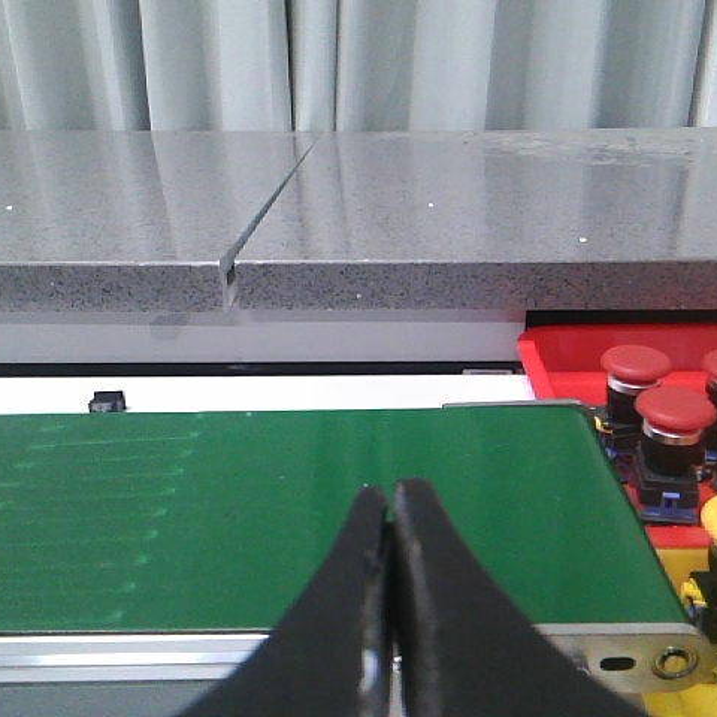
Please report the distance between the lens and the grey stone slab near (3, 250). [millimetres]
It's about 555 millimetres away.
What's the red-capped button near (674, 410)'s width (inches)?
It's about 1.4 inches across.
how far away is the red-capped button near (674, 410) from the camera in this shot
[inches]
Roughly 14.4 inches from the viewpoint.
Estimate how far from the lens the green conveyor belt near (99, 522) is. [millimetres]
Estimated at 306 millimetres.
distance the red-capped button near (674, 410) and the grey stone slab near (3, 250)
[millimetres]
It's about 480 millimetres.
